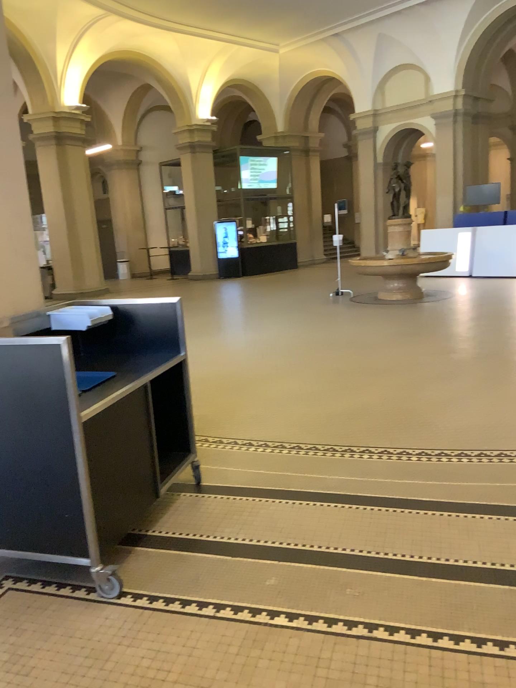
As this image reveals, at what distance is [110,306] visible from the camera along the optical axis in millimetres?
3619

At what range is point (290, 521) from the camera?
3.08 m

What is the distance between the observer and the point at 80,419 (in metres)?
2.44

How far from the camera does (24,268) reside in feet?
11.1

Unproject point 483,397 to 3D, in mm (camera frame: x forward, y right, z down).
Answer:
(4766, 1891, 511)

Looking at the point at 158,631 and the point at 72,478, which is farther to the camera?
the point at 72,478

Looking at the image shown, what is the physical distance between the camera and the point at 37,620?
7.96 feet

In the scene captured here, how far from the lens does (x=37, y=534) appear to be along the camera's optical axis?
262 cm

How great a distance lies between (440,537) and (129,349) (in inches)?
81.3

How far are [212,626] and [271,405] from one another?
2687 millimetres

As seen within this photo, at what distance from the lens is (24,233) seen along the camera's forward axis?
337 cm

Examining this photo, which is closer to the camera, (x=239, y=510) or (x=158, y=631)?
(x=158, y=631)

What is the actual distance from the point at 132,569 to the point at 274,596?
722 mm

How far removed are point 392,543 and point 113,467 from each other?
4.59 ft

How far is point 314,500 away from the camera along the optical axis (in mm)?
3312

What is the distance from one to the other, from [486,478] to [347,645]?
65.2 inches

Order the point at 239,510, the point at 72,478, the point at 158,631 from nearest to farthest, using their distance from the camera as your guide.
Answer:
1. the point at 158,631
2. the point at 72,478
3. the point at 239,510

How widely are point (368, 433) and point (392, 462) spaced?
0.52 metres

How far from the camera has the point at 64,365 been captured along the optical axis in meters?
2.37

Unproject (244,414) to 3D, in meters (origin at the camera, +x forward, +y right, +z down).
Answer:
(4.79, -0.10, 0.65)

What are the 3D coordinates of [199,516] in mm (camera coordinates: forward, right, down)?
(3178, -322, 998)

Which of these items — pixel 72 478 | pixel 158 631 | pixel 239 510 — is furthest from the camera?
pixel 239 510
